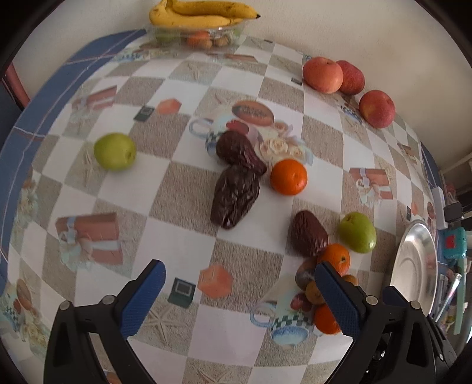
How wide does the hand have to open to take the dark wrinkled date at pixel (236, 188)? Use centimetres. 3.3 centimetres
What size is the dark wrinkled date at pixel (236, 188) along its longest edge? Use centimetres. 5.0 centimetres
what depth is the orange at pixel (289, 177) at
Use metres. 0.151 metres
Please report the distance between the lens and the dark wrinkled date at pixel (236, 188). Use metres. 0.139 metres
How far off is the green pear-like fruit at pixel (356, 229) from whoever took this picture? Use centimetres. 14.9 centimetres
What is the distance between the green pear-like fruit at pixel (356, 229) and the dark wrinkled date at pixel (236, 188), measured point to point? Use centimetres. 12.2 centimetres
